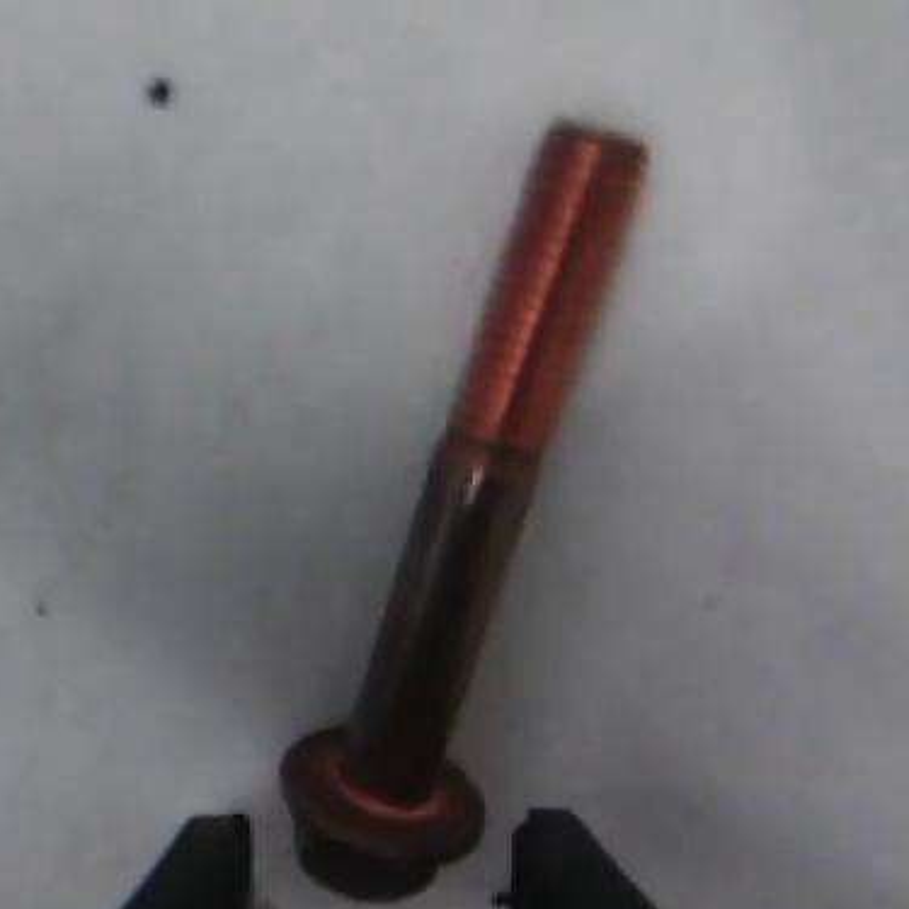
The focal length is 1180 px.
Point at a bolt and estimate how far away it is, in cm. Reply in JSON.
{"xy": [478, 510], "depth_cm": 11.1}
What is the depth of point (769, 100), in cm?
10.1
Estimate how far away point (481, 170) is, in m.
0.10
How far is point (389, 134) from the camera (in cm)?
10.0
